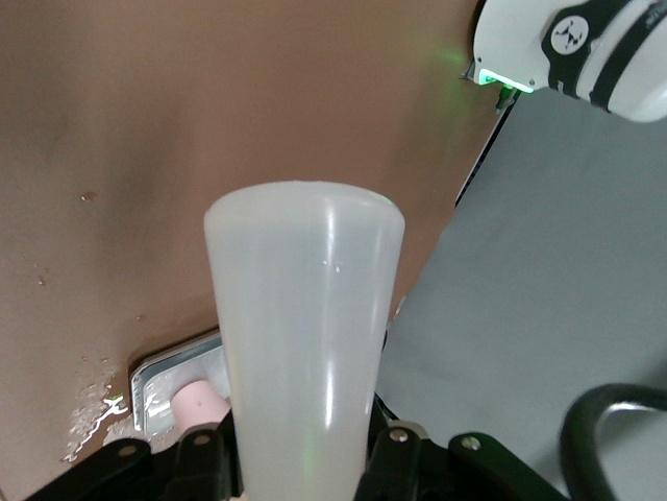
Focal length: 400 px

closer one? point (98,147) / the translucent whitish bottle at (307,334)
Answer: Out of point (98,147) and the translucent whitish bottle at (307,334), closest to the camera is the translucent whitish bottle at (307,334).
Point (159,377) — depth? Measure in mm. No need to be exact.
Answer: Measured from the camera, point (159,377) is 485 millimeters away.
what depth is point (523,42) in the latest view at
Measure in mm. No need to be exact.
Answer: The estimated depth of point (523,42) in the latest view from the camera is 483 millimeters.
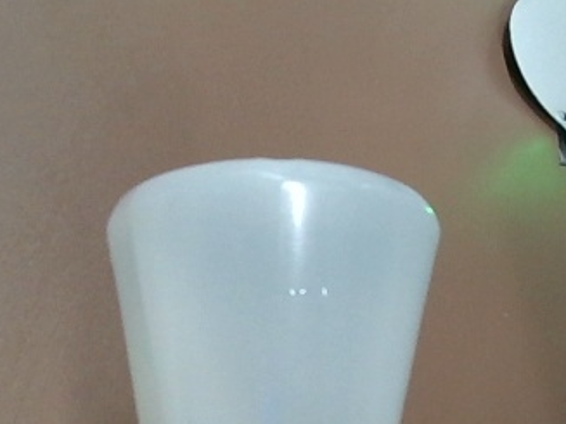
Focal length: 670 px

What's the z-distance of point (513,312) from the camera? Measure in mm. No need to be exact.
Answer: Relative to the camera, point (513,312) sits at a depth of 471 millimeters.
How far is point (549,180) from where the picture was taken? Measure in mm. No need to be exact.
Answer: The depth of point (549,180) is 549 millimeters.
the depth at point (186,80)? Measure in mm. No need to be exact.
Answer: The distance from the camera to point (186,80) is 409 millimeters.
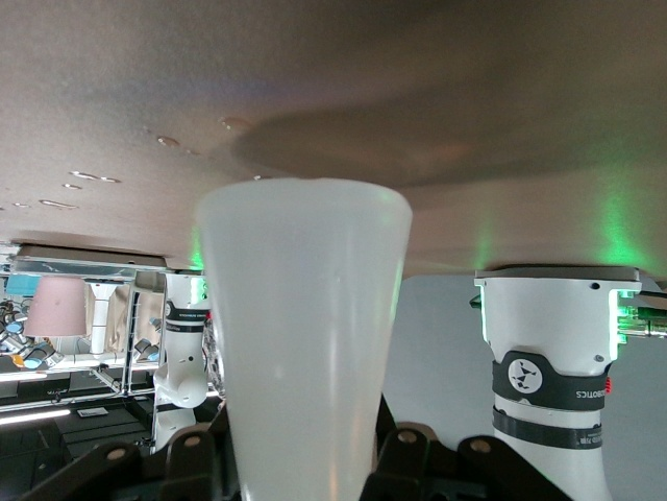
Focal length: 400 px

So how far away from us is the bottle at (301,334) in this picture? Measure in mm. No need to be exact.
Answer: From the viewpoint of this photo, the bottle at (301,334) is 109 millimeters away.
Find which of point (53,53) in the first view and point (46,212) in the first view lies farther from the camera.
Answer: Between point (53,53) in the first view and point (46,212) in the first view, the more distant from the lens is point (46,212) in the first view.
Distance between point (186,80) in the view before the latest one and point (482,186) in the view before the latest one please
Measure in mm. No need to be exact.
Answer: Between point (186,80) in the view before the latest one and point (482,186) in the view before the latest one, the distance is 236 millimeters.
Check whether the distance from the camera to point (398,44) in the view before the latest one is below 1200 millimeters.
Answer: yes
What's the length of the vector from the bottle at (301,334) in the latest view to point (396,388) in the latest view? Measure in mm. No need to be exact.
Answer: Measured point to point, the bottle at (301,334) in the latest view and point (396,388) in the latest view are 1600 millimeters apart.
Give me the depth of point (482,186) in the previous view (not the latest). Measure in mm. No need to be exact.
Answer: Point (482,186) in the previous view (not the latest) has a depth from the camera of 505 millimeters.
